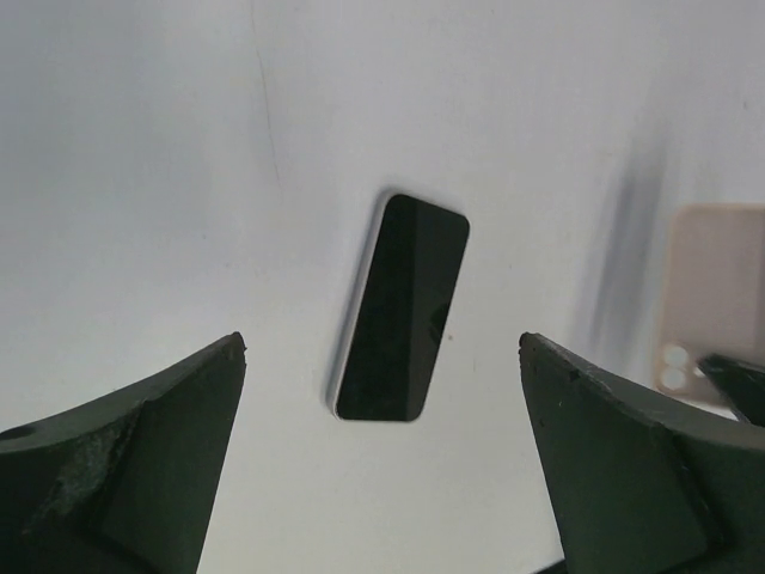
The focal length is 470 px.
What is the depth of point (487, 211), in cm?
33.1
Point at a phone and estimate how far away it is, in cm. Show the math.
Pixel: (404, 292)
Endpoints: (370, 420), (427, 202)
Apparent size = √((427 − 370)² + (420 − 202)²) = 225 px
True size ≈ 14.8 cm
Depth = focal length × true size ÷ apparent size = 470 × 14.8 ÷ 225 = 30.9 cm
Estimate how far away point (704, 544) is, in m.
0.066
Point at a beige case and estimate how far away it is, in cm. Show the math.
Pixel: (713, 305)
Endpoints: (708, 402), (714, 205)
Apparent size = √((714 − 708)² + (402 − 205)²) = 197 px
True size ≈ 15.1 cm
Depth = focal length × true size ÷ apparent size = 470 × 15.1 ÷ 197 = 36.0 cm
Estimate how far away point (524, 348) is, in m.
0.147
